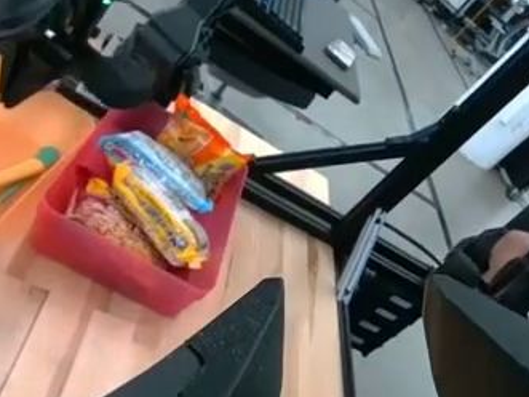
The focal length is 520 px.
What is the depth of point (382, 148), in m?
0.74
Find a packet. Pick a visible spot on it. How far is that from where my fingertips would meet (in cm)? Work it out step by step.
Where the fingertips would meet: pixel (357, 297), depth ≈ 11.0 cm
Packet: pixel (171, 228), depth ≈ 53.2 cm
Ahead = object depth - fingertip depth = 53.2 - 11.0 = 42.2 cm
Right of the fingertips ≈ -15.2 cm
Down from the fingertips ≈ 0.3 cm
Total distance = sqrt(ahead^2 + right^2 + down^2) = sqrt(42.2^2 + (-15.2)^2 + 0.3^2) = 44.9 cm
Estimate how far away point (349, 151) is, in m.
0.74
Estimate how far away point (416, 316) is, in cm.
94.4
